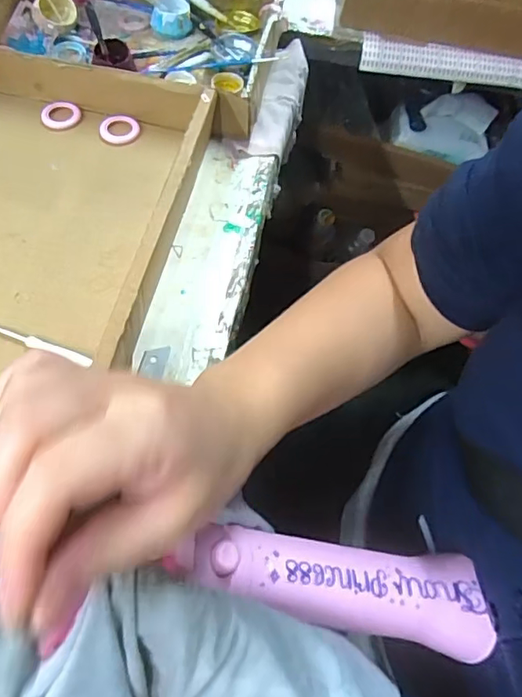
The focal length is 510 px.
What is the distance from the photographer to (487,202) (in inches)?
10.53

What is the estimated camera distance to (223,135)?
46.1 centimetres

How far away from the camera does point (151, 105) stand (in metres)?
0.43

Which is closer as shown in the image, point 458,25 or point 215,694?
point 215,694

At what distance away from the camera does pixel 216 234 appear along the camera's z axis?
0.41 metres

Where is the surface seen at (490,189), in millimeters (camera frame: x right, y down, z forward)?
(118, -85, 269)

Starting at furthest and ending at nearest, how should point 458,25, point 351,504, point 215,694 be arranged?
point 458,25 → point 351,504 → point 215,694

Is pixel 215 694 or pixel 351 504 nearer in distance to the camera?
pixel 215 694

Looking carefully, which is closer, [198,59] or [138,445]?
[138,445]

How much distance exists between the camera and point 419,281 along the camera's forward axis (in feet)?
1.06

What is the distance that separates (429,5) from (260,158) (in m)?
0.29

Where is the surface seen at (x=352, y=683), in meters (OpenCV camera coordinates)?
(0.035, 0.137, 0.251)

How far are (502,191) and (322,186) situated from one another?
657 millimetres

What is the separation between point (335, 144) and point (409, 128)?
115 millimetres

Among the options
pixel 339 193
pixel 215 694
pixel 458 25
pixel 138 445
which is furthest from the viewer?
pixel 339 193

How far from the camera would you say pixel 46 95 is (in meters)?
0.43

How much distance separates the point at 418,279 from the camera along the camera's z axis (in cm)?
32.3

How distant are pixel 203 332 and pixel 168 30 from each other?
1.188ft

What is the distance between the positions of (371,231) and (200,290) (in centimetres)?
65.2

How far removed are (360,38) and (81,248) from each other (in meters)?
0.43

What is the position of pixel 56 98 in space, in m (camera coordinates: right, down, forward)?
(-0.199, -0.243, 0.436)

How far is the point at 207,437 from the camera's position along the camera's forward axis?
201 millimetres

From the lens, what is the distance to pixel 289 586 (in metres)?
0.26
